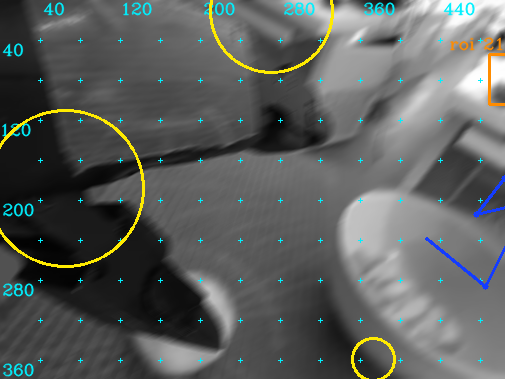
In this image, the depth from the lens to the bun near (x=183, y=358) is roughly 22 centimetres.
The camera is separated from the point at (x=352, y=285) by 25 centimetres.
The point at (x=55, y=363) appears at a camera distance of 24 centimetres.
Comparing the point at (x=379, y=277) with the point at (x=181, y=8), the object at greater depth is the point at (x=379, y=277).
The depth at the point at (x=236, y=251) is 36 centimetres.
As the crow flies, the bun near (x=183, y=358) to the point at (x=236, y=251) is 15 centimetres.
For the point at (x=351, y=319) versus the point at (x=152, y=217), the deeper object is the point at (x=152, y=217).
